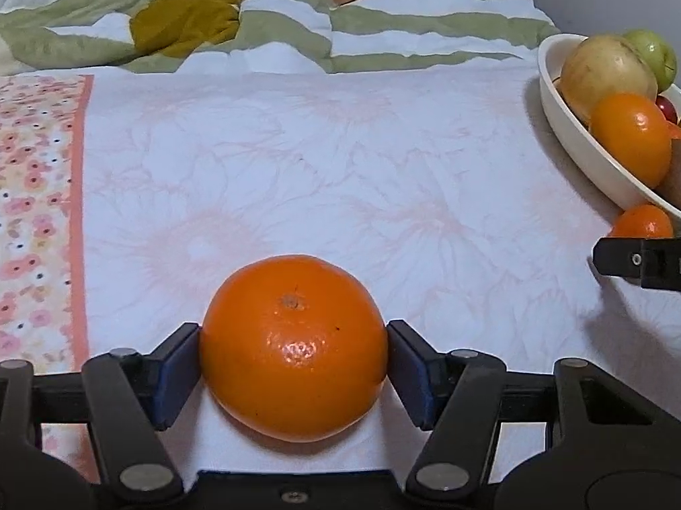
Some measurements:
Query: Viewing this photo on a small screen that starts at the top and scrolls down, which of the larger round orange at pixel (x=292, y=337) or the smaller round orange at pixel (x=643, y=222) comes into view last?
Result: the larger round orange
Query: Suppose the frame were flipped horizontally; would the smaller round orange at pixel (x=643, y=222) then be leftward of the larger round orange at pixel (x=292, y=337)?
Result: yes
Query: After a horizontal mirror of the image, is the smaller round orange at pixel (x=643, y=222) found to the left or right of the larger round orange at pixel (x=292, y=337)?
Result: left
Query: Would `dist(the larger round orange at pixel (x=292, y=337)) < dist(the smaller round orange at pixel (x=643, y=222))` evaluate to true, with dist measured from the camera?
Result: yes
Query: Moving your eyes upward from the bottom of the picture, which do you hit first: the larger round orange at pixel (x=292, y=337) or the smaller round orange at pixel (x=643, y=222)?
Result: the larger round orange
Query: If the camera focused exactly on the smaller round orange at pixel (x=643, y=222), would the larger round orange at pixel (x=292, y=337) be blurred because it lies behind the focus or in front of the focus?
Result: in front of the focus
